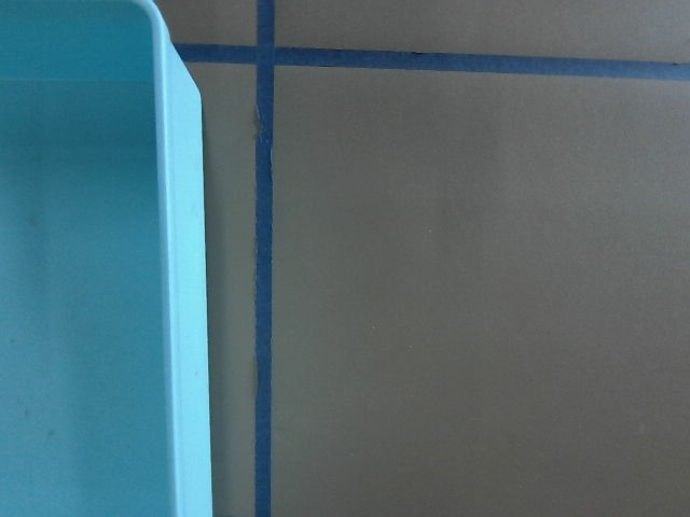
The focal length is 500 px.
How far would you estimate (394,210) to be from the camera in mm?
304

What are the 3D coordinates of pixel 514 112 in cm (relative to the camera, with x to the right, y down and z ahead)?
(10.2, -8.7, 30.2)

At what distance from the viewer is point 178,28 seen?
0.285 meters

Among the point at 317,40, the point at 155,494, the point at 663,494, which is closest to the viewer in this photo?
the point at 317,40

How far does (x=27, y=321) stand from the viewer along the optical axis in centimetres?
29.6

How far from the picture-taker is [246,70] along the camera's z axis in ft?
0.951

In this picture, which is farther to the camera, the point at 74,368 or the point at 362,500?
the point at 362,500

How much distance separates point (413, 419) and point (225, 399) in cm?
11.9

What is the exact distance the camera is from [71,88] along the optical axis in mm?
283

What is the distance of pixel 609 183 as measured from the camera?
0.310 metres

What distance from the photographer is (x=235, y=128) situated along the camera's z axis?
0.293m

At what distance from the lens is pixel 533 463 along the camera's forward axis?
0.328 metres

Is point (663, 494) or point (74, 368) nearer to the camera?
point (74, 368)

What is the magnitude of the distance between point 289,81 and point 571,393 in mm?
265

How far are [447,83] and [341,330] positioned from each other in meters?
0.163

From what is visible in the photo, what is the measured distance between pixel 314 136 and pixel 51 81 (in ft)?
0.498

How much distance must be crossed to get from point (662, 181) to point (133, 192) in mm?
324

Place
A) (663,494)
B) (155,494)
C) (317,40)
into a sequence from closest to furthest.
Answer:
(317,40)
(155,494)
(663,494)

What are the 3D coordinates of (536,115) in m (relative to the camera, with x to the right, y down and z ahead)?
(0.115, -0.086, 0.303)

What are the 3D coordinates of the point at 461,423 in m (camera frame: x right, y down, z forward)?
(0.075, 0.108, 0.322)

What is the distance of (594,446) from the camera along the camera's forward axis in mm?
329

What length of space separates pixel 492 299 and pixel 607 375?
9.3cm

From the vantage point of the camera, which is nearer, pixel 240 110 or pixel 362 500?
pixel 240 110
